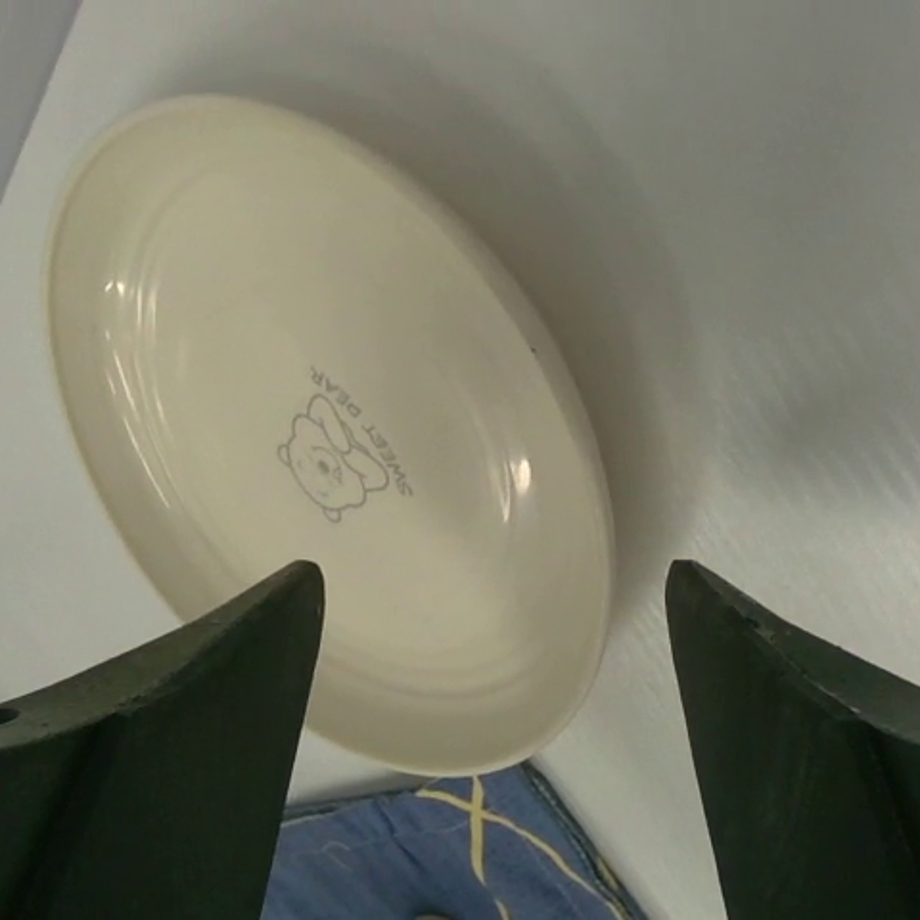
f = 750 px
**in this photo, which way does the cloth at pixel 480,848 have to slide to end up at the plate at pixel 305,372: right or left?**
Left.

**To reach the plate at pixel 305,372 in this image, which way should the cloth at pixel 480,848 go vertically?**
Up.

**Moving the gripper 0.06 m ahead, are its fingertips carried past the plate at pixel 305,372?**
No.

